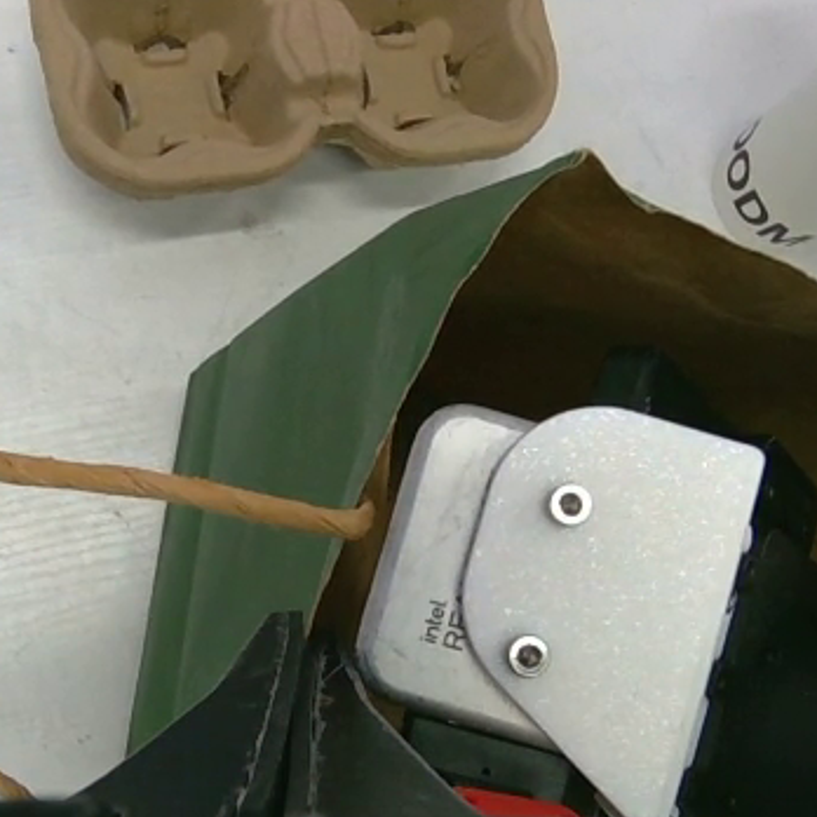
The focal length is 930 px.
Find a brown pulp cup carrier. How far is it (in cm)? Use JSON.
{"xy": [196, 76], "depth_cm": 39.1}
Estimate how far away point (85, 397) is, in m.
0.386
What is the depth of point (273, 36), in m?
0.362
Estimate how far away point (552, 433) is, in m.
0.118
